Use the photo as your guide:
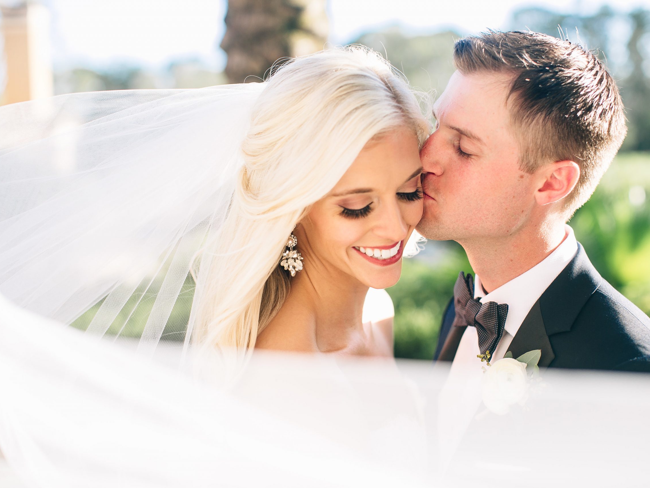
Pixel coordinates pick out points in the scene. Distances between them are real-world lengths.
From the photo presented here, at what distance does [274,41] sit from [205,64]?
2365 cm

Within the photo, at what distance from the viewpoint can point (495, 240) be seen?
2778mm

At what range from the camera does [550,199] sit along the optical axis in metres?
2.75

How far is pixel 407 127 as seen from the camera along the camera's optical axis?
2.45 m

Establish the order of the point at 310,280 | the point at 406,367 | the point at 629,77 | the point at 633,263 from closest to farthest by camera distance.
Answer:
the point at 310,280 → the point at 406,367 → the point at 633,263 → the point at 629,77

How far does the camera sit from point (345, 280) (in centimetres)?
272

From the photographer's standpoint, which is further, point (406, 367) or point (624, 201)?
point (624, 201)

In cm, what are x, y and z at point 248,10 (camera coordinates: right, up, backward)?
(-68, 207, -523)

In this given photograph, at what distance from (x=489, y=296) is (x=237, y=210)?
127 cm

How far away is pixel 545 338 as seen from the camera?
2417mm

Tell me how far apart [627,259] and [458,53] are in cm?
413

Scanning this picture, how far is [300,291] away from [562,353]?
3.70 ft

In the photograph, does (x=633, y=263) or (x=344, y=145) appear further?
(x=633, y=263)

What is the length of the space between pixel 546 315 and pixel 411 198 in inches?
29.8

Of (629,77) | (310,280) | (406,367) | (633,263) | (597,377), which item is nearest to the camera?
(597,377)

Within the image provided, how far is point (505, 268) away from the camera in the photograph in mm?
2818

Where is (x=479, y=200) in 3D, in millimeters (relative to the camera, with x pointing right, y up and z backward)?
(712, 201, -2696)

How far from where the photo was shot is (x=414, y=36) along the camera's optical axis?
3514 centimetres

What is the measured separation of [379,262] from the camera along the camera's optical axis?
2.47 m

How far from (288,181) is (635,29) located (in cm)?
5456

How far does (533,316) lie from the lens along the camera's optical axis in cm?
249

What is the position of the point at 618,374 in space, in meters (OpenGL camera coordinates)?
(1.11, -0.49, -2.20)

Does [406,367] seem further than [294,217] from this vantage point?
Yes
